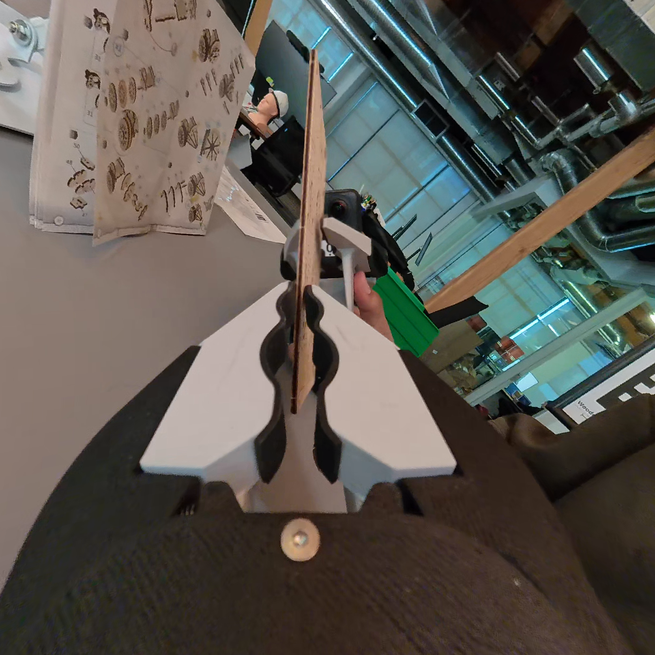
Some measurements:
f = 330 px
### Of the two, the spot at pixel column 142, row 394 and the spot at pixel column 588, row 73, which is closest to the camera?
the spot at pixel column 142, row 394

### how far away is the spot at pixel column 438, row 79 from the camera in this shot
4.55 metres

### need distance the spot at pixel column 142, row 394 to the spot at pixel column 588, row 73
3.39 metres

